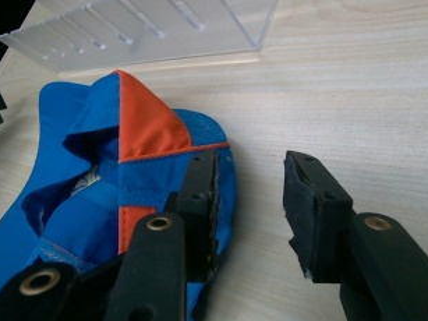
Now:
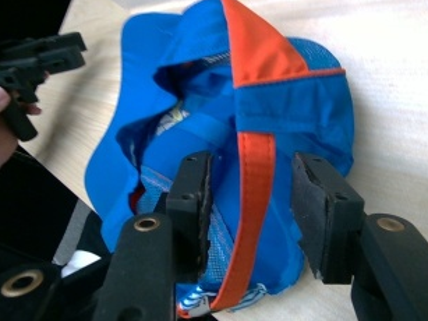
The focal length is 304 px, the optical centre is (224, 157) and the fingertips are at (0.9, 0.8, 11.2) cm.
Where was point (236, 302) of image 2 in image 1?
out of view
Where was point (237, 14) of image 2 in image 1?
[131, 93]
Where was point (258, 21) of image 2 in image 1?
[151, 99]
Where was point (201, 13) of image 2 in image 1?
[107, 87]
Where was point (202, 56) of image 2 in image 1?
[108, 126]
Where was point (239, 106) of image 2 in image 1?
[121, 181]
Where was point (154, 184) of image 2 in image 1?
[50, 257]
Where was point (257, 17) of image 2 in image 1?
[151, 95]
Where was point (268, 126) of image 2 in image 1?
[149, 199]
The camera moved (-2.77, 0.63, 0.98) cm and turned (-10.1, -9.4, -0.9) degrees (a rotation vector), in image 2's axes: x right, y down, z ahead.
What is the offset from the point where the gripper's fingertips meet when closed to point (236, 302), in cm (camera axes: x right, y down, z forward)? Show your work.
Match in image 1: out of view, so can't triangulate
Depth ≈ 13.9 cm
Right of the camera = (x - centre x) * depth / focal length = (236 - 224) * 13.9 / 304 = 0.5 cm
Down from the camera = (y - centre y) * depth / focal length = (302 - 157) * 13.9 / 304 = 6.6 cm
From the fingertips = (right, down, depth) - fingertips = (0.5, 6.6, 13.9) - (0.9, 0.8, 11.2) = (-0.4, 5.8, 2.7) cm
Would closing now pinch that exact spot? no
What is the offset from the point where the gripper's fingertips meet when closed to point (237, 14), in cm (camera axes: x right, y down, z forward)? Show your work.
Match in image 1: (131, 93)
Lens distortion: small
With the camera's turn undone = (131, 93) rotated by (10.1, 9.4, 0.9) degrees = (181, 37)
Parallax in x = 181 - 237 = -56 px
Pixels from centre = 181 - 224 = -43 px
Depth = (focal length * move right - pixels from centre * move ahead) / parallax = (304 * (-2.77) - (-43) * 0.98) / (-56) = (-842.08 - (-42.14)) / (-56) = -799.94 / (-56) = 14.3 cm
Right of the camera = (x - centre x) * depth / focal length = (237 - 224) * 14.3 / 304 = 0.6 cm
Down from the camera = (y - centre y) * depth / focal length = (14 - 157) * 14.3 / 304 = -6.7 cm
From the fingertips = (right, down, depth) - fingertips = (0.6, -6.7, 14.3) - (0.9, 0.8, 11.2) = (-0.3, -7.5, 3.1) cm
Would closing now pinch that exact spot? no
